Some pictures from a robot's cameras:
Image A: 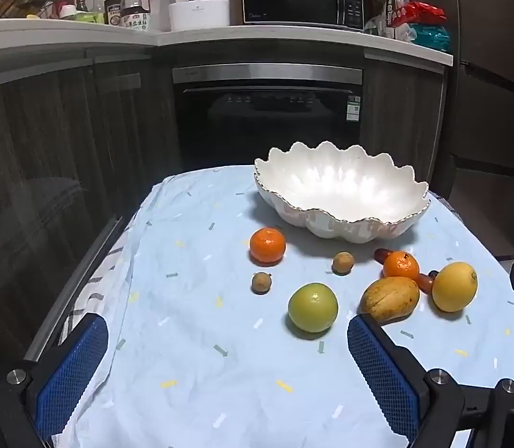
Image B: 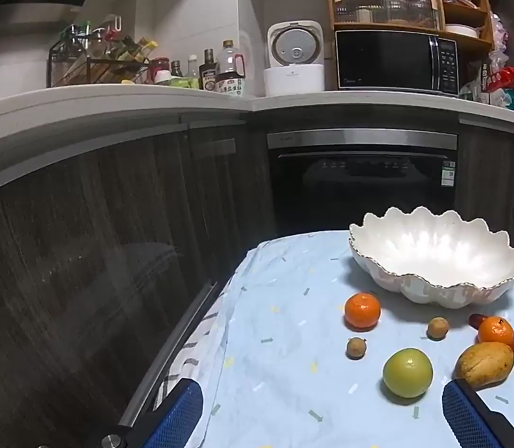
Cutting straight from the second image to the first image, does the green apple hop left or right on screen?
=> left
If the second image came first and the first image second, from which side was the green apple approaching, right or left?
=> right
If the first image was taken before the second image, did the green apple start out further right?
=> no
